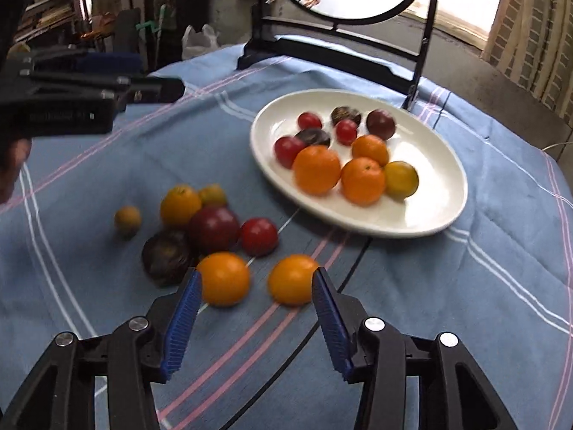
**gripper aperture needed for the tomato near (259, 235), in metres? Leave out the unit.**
0.030

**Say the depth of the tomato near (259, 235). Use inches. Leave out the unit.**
7.8

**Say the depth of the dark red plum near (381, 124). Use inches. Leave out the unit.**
11.6

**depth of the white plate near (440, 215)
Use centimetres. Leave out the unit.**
21.1

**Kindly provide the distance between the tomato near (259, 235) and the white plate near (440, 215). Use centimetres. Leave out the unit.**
17.5

